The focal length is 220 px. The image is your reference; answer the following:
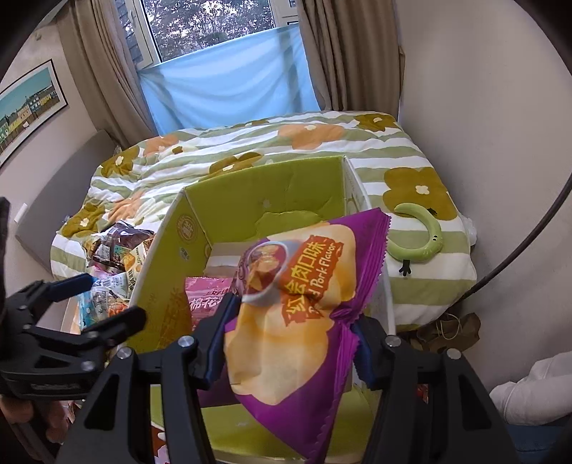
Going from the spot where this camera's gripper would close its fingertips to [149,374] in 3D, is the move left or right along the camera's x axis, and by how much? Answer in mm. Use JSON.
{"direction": "left", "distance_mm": 52}

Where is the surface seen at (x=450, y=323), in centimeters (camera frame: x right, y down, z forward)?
(55.0, 26.6, 54.5)

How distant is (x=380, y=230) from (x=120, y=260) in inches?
18.95

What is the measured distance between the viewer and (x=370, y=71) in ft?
3.108

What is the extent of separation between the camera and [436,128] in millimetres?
721

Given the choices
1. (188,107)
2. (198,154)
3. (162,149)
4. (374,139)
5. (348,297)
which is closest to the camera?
(348,297)

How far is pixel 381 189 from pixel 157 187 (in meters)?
1.001

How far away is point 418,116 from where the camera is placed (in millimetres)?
851

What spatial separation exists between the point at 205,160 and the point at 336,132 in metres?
0.617

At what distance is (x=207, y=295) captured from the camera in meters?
0.241

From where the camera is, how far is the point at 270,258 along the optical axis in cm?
9.5

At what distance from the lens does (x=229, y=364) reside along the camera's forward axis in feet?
0.240

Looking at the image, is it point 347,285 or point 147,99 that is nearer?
point 347,285

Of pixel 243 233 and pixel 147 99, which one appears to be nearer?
pixel 243 233

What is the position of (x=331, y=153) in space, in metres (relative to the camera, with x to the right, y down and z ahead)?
(0.182, -0.363, 0.816)

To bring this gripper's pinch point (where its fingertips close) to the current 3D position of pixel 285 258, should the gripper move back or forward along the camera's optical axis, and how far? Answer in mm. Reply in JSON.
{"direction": "back", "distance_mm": 35}

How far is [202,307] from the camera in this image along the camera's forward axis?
22.8 cm

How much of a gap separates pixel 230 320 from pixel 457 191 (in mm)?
960

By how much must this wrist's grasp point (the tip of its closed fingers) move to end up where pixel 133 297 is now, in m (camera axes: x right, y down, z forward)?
(-0.175, 0.025, 0.073)

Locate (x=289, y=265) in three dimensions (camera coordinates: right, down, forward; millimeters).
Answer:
(1, 9, 92)

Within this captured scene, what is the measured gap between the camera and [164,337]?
23.2 centimetres

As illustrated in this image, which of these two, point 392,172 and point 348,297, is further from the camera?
point 392,172

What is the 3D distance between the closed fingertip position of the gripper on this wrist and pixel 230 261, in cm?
19.3

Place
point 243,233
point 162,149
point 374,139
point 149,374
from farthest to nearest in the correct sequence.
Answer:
point 162,149 → point 374,139 → point 243,233 → point 149,374

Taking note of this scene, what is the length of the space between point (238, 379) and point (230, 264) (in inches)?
9.39

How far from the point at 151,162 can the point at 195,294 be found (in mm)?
1214

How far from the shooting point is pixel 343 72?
0.957 m
